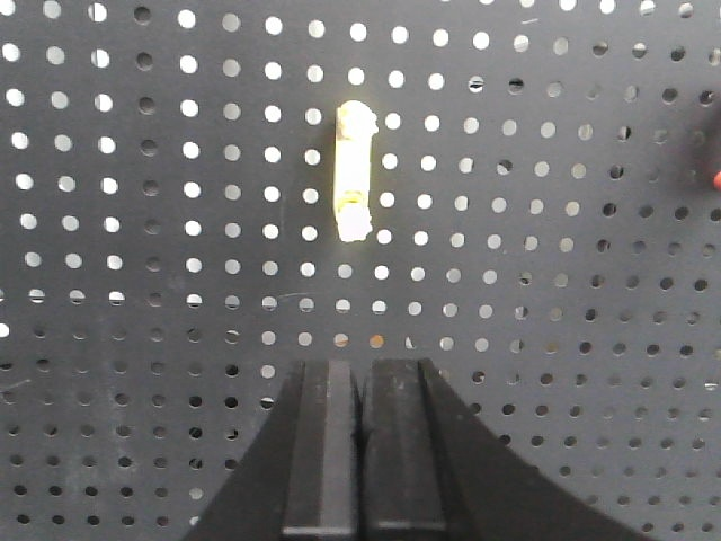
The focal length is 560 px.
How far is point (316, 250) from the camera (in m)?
0.236
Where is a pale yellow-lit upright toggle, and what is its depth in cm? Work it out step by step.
Location: (352, 169)
Edge pixels: (335, 170), (369, 172)
Size in the image = √((369 − 335)² + (172 − 170)²) = 34 px
True size ≈ 1.3 cm
Depth = focal length × true size ÷ size in the image = 560 × 1.3 ÷ 34 = 21.4 cm
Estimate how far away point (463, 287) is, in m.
0.245
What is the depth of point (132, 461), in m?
0.257
